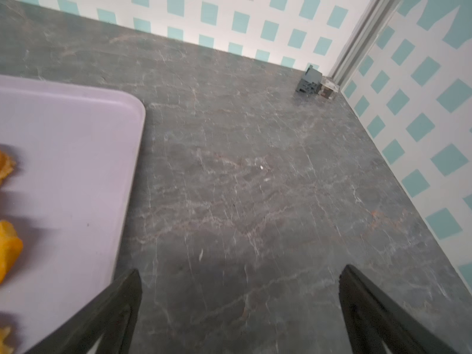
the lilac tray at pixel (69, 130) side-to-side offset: Left 160 mm.
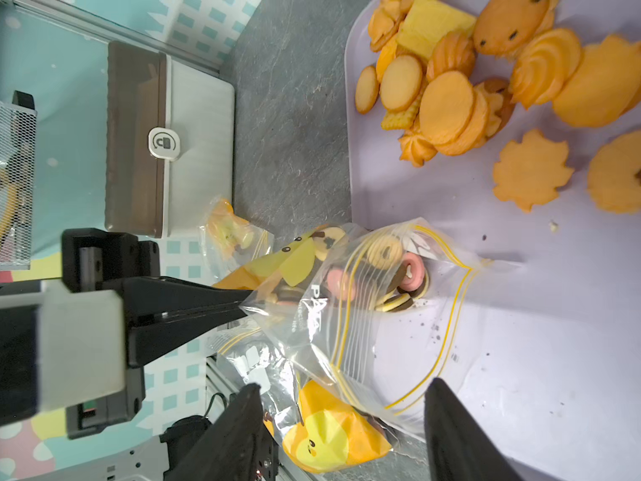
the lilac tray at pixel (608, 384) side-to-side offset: Right 145 mm.
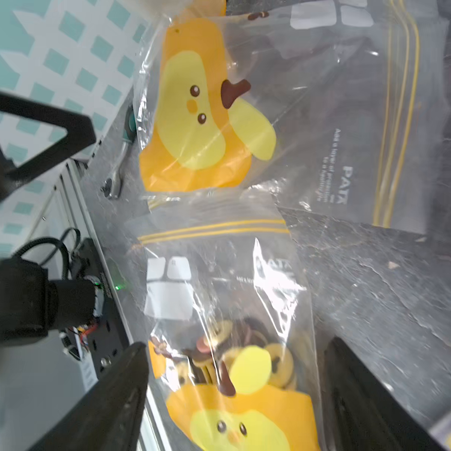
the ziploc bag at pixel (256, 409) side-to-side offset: Right 16 mm.
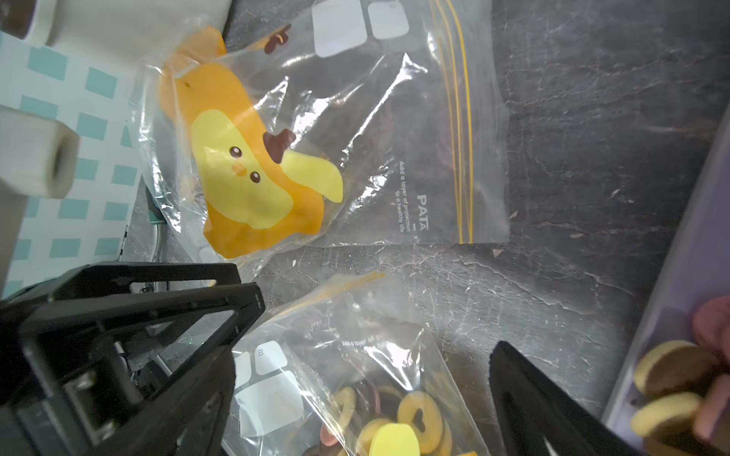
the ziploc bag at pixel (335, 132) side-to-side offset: Left 16 mm.
